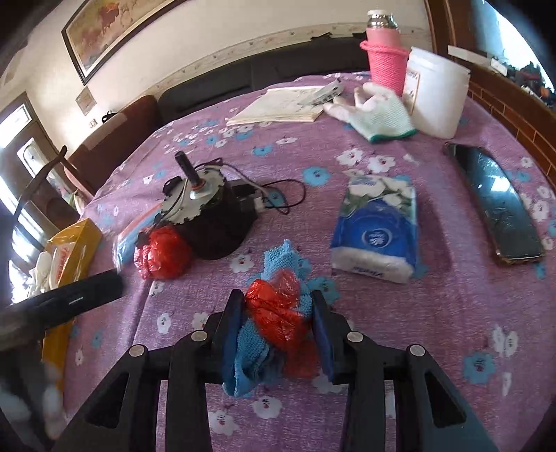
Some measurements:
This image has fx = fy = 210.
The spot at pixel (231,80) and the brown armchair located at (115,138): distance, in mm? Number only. 898
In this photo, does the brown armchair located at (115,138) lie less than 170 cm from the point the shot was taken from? Yes
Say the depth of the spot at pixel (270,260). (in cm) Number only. 11.9
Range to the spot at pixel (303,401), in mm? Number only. 94
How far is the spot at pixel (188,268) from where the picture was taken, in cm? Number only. 17.5
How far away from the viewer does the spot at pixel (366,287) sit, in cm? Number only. 12.4
